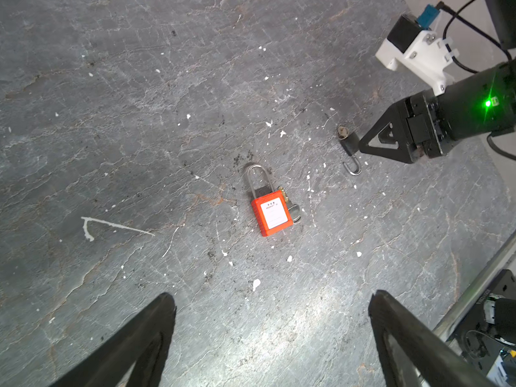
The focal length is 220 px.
Input: Relative to the black padlock at 348,140, is a leftward gripper move in the camera view a move away from or toward it?
Output: away from
Input: Rotating the picture 90 degrees counterclockwise, which would sit farther right, the black padlock at 348,140 or the loose key at 294,209?
Output: the loose key
Input: If this photo were rotated a quarter turn clockwise, which part would the black padlock at 348,140 end up in, bottom or top?
Output: bottom
